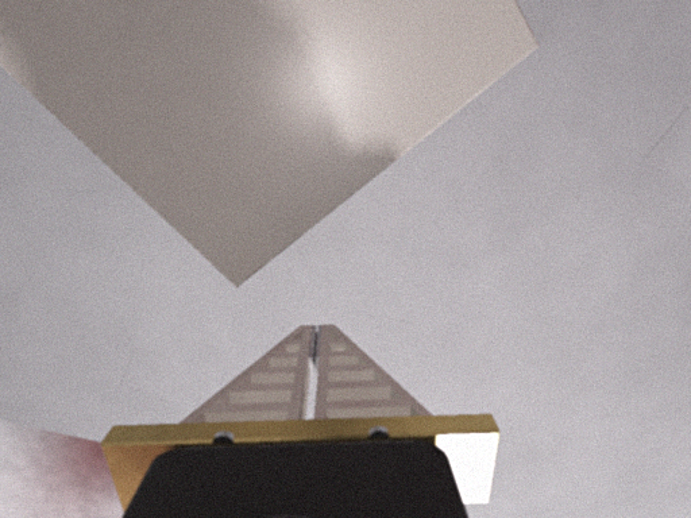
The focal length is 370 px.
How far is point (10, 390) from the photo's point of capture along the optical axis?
0.680 ft

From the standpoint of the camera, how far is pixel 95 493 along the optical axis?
60.37 inches

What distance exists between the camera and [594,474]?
247 millimetres

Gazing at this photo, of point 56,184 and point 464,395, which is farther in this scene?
point 464,395

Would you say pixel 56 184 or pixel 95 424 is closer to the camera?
pixel 56 184

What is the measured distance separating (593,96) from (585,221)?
0.182 ft

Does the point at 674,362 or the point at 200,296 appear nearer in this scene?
the point at 200,296

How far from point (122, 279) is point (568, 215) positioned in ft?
0.709

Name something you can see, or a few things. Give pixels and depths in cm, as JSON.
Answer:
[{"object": "box", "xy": [255, 99], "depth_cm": 10.0}]

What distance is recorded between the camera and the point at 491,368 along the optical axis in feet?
0.689

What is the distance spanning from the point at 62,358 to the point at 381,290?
17.3cm

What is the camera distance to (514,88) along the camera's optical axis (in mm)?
153

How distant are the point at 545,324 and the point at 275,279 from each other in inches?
5.67

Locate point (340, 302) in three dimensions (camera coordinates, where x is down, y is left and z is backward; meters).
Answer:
(0.022, 0.002, -0.191)

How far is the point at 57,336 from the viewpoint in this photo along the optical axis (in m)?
0.194

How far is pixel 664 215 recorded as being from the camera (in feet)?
0.579

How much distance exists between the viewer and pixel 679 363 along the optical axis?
212mm

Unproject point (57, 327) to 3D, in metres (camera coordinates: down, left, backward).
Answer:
(0.035, 0.148, -0.192)
